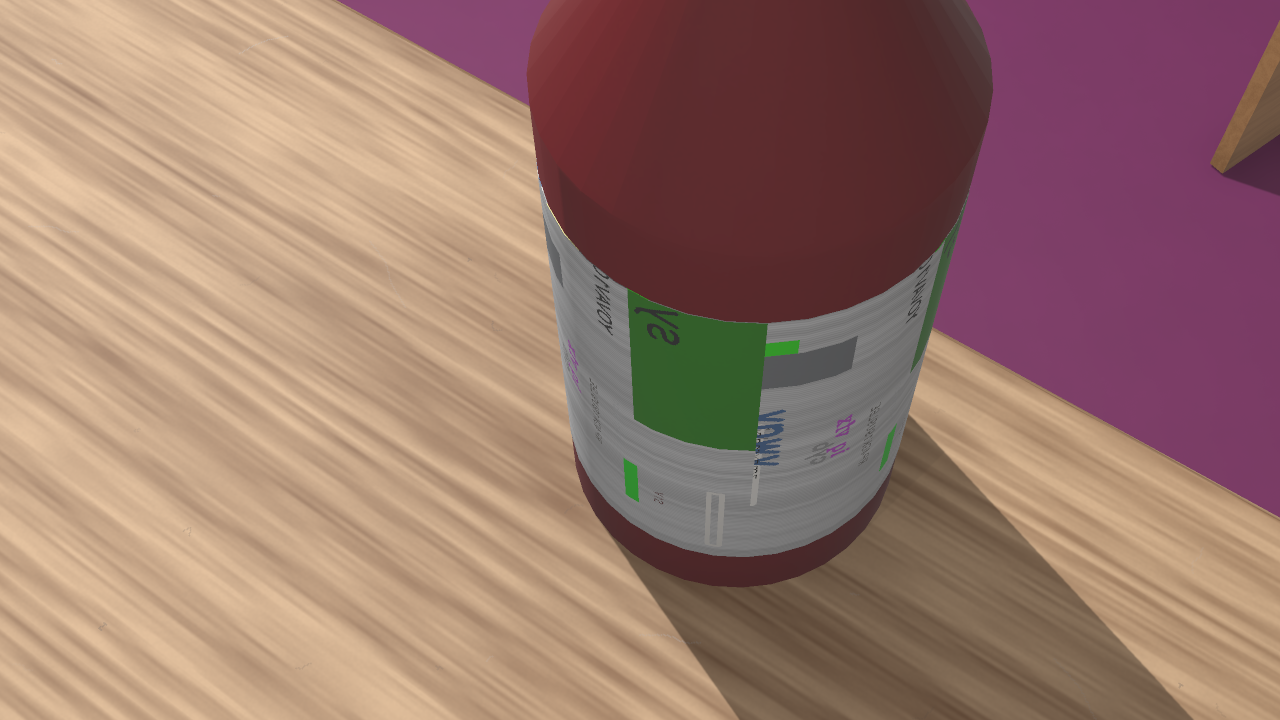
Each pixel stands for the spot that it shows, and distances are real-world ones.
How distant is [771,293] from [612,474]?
79 mm

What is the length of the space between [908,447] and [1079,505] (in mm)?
35

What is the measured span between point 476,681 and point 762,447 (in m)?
0.081

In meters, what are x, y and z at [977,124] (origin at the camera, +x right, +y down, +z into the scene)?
(0.046, -0.032, 0.203)

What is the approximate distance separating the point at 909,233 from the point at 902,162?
1.2 cm

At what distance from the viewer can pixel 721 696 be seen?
28.0cm

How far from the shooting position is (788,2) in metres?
0.180

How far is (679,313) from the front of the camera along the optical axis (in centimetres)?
21.0

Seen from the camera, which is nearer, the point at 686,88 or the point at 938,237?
the point at 686,88

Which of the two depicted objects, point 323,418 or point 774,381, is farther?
point 323,418

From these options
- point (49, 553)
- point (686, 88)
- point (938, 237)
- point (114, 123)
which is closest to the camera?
point (686, 88)

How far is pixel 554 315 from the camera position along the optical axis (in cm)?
32.5

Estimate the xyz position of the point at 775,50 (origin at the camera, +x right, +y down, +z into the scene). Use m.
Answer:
(0.017, -0.038, 0.182)

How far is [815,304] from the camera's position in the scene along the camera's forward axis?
20.6 centimetres

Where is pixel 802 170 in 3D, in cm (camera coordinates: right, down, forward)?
(2.1, -2.4, 19.0)

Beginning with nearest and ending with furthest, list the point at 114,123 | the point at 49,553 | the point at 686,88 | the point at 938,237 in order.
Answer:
the point at 686,88
the point at 938,237
the point at 49,553
the point at 114,123

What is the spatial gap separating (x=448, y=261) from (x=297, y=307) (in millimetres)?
34

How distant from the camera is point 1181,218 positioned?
1233mm

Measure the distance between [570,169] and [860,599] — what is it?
0.410 ft

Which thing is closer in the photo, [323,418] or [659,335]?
[659,335]

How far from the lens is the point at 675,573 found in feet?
0.956

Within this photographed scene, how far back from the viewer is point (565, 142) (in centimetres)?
20.2

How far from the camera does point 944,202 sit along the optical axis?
20.3cm
